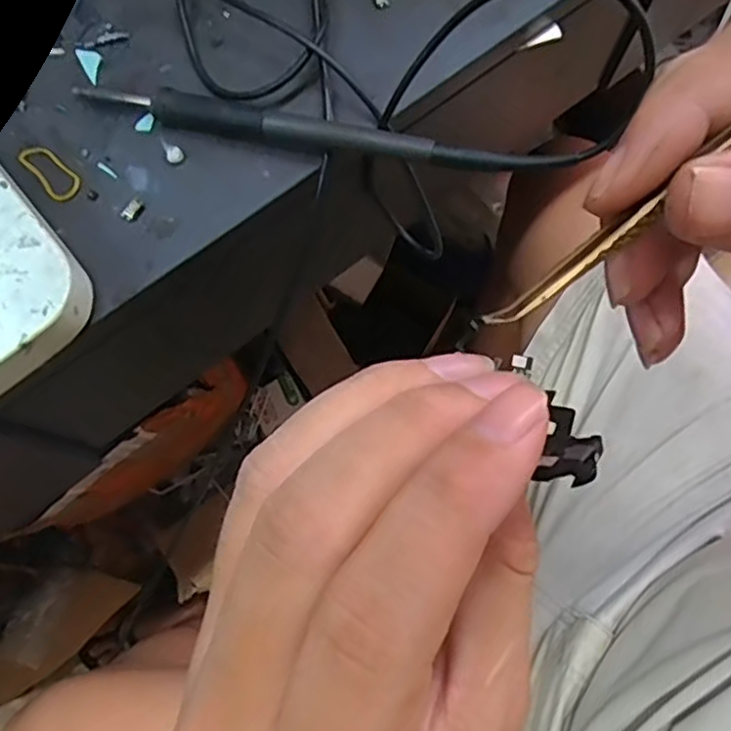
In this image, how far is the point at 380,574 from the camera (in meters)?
0.111

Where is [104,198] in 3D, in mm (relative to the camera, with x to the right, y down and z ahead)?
(-125, -79, 316)

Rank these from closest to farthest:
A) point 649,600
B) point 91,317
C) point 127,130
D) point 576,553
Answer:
point 91,317 → point 127,130 → point 649,600 → point 576,553

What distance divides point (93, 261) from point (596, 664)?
347 millimetres

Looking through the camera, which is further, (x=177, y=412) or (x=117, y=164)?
(x=177, y=412)

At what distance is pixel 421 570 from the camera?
11.1 centimetres

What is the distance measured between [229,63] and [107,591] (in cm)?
70.5

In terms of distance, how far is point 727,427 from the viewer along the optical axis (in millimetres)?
459

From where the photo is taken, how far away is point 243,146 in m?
0.320

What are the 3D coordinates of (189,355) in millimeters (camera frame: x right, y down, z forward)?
(-114, -7, 429)

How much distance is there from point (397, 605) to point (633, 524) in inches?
15.06

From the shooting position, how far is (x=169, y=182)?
1.041ft

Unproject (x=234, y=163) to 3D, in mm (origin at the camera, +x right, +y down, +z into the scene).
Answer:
(-64, -98, 320)

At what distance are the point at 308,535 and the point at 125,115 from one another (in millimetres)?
278

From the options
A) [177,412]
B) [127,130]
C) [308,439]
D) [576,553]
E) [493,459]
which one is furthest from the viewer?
[177,412]

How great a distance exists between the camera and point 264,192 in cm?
31.7

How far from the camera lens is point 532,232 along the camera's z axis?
2.047 ft

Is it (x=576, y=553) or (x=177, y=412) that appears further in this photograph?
(x=177, y=412)

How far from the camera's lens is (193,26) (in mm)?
336

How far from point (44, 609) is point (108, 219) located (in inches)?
24.45

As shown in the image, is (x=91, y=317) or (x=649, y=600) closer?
(x=91, y=317)

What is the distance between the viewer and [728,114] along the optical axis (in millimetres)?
143

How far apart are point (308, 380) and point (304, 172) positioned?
1.581 feet
